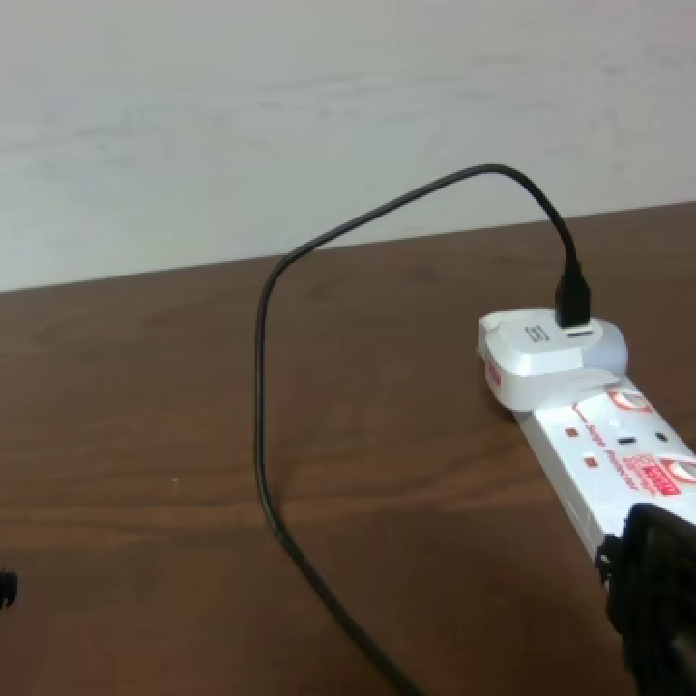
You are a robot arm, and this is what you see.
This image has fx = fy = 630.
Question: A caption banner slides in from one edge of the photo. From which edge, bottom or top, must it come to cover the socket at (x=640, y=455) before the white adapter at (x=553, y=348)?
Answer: bottom

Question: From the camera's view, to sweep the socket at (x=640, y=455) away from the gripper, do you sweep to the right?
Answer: yes

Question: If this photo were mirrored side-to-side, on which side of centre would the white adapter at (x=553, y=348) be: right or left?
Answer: left

